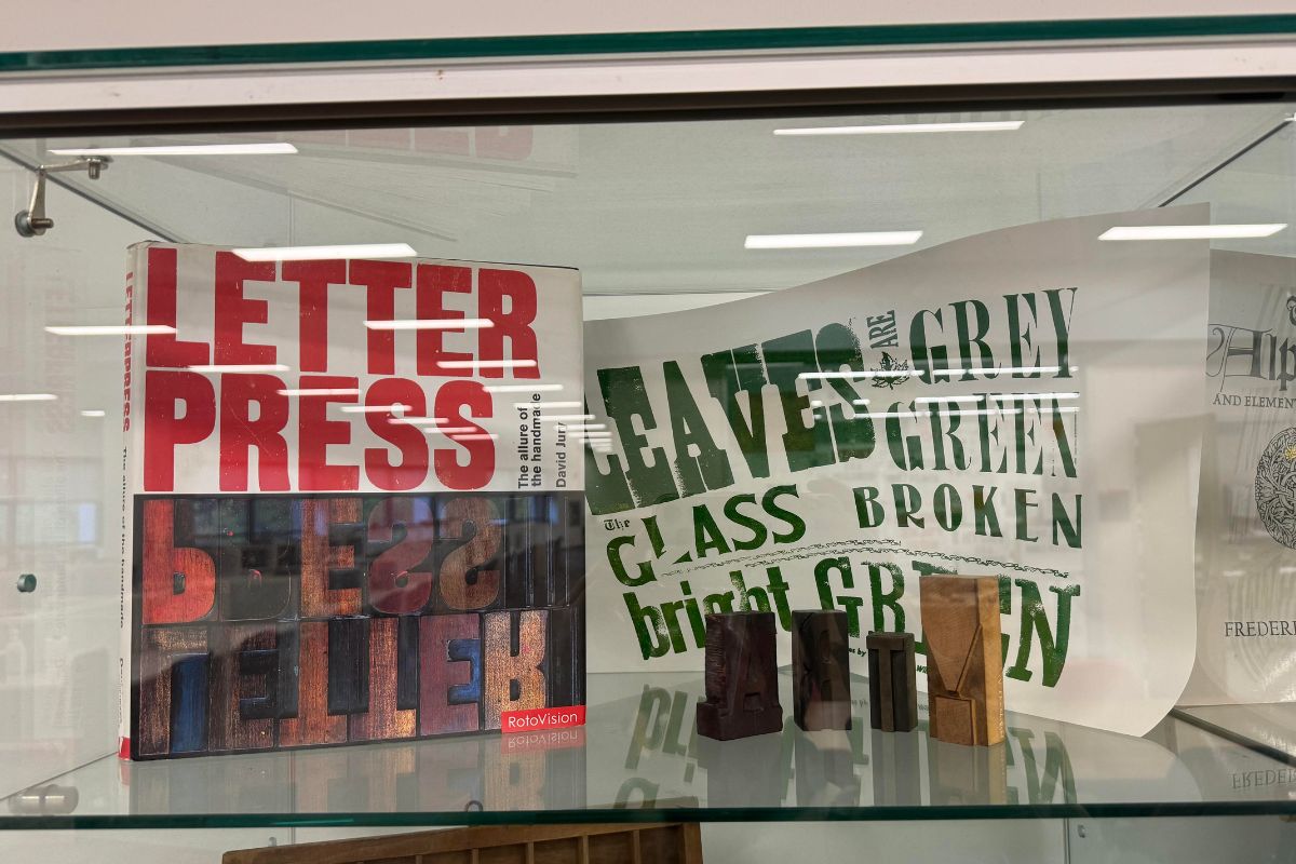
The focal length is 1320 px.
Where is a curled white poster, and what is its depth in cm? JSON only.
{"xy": [918, 461], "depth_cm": 66.8}
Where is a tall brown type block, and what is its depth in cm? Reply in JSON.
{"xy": [963, 658], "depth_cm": 65.5}
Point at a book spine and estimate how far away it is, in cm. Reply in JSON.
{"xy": [129, 494], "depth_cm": 66.1}
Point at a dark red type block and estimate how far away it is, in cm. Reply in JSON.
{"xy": [740, 677], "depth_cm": 66.4}
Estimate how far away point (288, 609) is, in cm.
65.6
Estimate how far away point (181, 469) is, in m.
0.661
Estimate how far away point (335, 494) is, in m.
0.662
